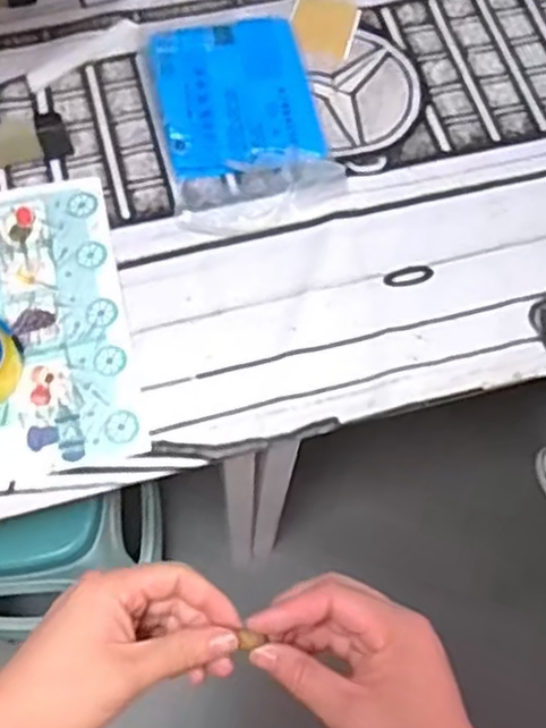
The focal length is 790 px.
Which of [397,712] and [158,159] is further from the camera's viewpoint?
[158,159]

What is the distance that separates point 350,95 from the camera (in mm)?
1164

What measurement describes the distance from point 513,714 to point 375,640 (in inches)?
56.26

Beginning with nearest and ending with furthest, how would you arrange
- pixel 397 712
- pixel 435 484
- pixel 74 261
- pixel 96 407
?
1. pixel 397 712
2. pixel 96 407
3. pixel 74 261
4. pixel 435 484

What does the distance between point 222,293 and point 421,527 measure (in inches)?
34.15

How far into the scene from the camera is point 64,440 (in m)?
0.927

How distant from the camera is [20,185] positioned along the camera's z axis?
108.9 cm

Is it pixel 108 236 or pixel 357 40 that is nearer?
pixel 108 236

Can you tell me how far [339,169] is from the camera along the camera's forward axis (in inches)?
41.80

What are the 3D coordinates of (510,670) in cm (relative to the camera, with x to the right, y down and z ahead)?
(49.6, 64.1, 165.4)

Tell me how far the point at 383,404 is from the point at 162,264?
341 millimetres

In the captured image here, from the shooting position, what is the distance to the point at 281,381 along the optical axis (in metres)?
0.947

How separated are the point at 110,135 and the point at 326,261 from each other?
38.0 centimetres

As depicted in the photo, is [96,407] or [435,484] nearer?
[96,407]

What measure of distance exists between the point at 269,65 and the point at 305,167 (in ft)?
0.687

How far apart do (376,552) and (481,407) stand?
0.373m

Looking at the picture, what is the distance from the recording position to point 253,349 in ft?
3.175

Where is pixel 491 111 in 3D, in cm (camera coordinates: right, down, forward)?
(31.6, -36.6, 115.4)

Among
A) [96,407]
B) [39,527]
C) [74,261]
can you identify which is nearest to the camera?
[96,407]

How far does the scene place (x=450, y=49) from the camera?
1213 mm

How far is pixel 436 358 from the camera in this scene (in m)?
0.983

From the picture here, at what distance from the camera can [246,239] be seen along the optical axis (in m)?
1.045

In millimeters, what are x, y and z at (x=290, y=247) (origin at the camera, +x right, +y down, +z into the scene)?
(22, -152, 1032)
